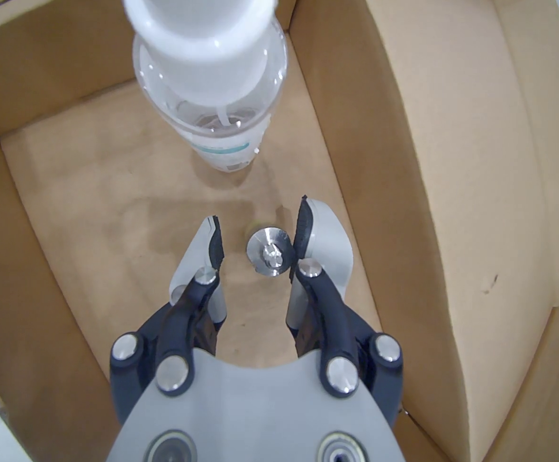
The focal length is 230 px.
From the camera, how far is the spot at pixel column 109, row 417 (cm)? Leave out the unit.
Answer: 14.3
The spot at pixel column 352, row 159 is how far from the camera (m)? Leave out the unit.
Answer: 0.133
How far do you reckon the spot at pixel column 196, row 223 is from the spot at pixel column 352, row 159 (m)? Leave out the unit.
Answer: 0.106
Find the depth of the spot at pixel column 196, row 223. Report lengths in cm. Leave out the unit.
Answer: 14.8
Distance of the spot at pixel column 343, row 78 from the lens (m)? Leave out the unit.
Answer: 0.111
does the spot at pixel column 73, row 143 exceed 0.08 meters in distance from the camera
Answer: Yes.
